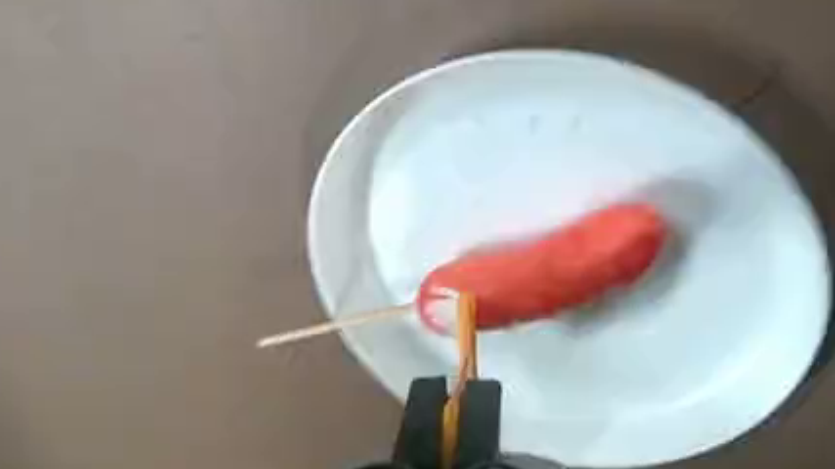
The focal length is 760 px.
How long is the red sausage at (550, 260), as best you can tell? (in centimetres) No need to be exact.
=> approx. 9 centimetres
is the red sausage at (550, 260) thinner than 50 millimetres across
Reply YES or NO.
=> YES
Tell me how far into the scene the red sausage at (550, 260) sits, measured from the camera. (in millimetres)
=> approx. 260 millimetres
